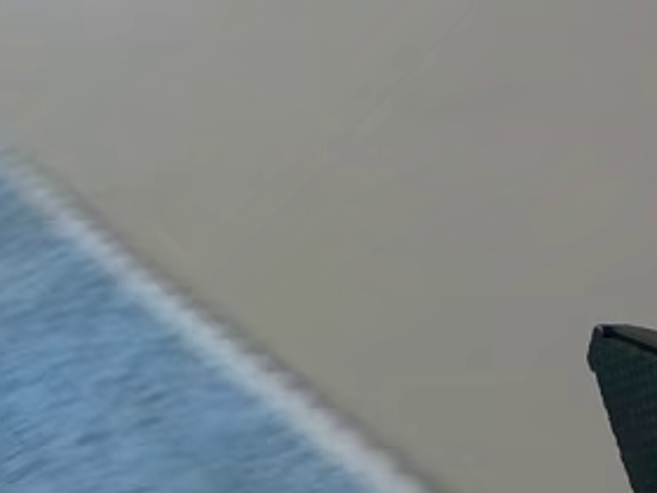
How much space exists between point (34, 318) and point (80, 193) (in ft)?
0.169

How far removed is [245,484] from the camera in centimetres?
16.9

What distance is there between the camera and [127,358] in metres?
0.200

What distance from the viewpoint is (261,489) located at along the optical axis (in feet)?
0.551

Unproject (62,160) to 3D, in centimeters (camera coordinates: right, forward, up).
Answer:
(-7.9, 26.8, 2.6)

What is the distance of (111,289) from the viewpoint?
0.218 meters

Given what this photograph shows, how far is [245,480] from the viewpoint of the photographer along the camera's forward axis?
0.559 ft

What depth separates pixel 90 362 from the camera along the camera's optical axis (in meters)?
0.200

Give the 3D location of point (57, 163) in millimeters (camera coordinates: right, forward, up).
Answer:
(-80, 266, 25)

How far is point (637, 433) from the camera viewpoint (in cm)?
10.0

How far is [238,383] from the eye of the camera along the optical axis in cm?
19.1

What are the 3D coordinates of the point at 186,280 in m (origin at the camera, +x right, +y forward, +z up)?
(-0.035, 0.222, -0.008)

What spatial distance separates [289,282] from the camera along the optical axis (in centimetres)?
21.7
